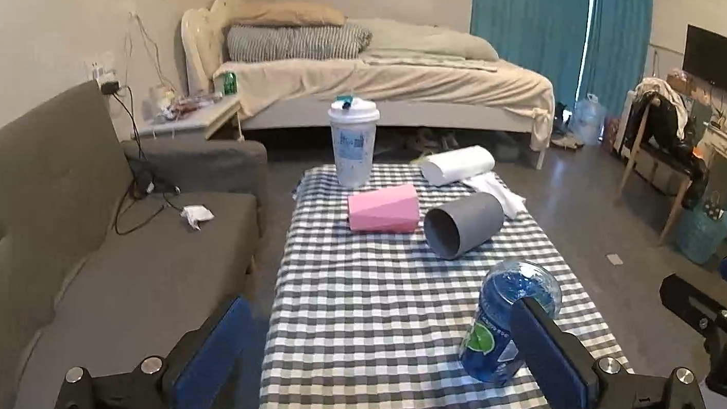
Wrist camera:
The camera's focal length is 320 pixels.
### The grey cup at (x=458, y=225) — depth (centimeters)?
37.6 centimeters

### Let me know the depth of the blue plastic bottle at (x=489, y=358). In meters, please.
0.237 meters

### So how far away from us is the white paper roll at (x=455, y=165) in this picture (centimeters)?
57.7 centimeters

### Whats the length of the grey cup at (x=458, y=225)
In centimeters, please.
11.6 centimeters

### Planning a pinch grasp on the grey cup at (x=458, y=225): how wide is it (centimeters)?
6.7 centimeters

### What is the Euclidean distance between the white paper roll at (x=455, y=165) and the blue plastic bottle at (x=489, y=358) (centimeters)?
40.2 centimeters

